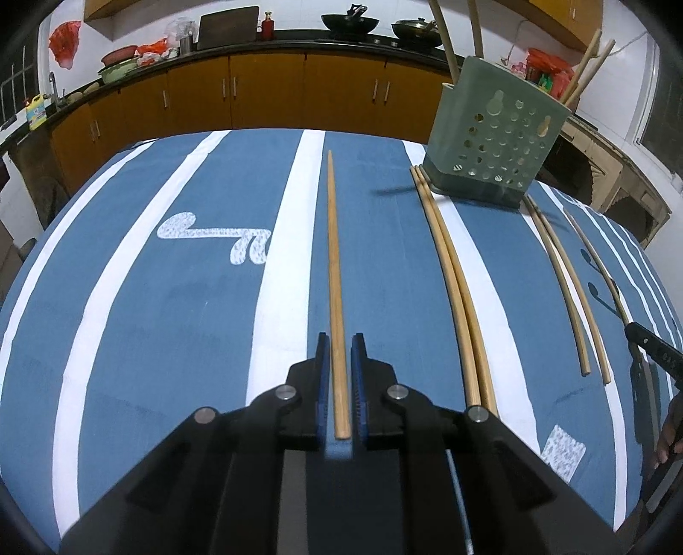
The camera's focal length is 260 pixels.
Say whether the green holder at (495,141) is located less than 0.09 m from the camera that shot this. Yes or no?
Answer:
No.
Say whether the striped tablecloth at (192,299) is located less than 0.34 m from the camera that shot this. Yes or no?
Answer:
Yes.
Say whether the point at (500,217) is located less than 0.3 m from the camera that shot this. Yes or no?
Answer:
Yes.
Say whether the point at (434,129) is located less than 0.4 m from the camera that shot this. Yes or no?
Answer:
Yes.
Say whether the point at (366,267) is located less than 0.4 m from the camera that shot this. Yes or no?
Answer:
Yes.
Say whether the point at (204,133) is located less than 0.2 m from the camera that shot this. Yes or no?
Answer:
No.
